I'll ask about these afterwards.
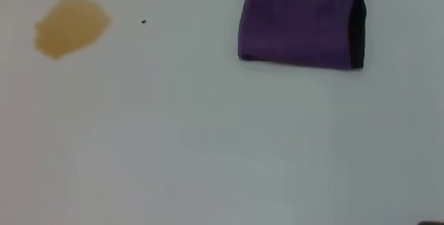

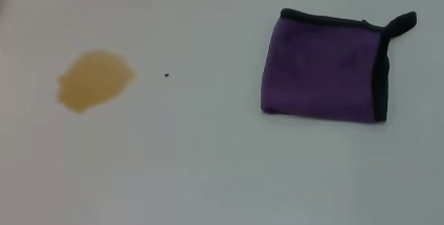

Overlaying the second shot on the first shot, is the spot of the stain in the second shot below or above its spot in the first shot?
Below.
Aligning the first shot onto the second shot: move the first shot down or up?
Down.
